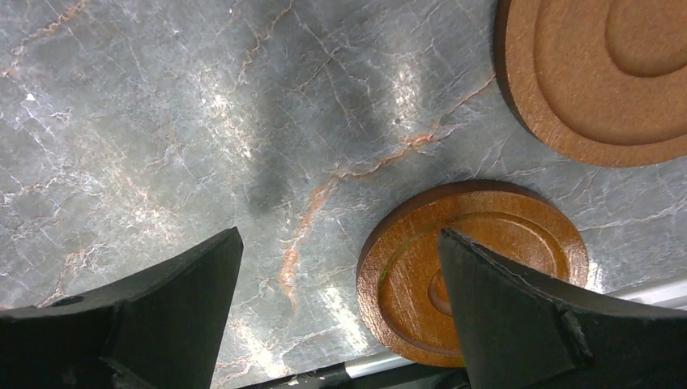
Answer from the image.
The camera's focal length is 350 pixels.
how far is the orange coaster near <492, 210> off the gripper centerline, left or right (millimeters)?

67 mm to the right, more or less.

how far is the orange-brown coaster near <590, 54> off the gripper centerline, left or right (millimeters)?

89 mm to the right, more or less.

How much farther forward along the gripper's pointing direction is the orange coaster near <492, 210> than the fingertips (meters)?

0.009 m along the approach axis.

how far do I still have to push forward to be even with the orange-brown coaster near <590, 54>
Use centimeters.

3.4 cm from the fingertips.

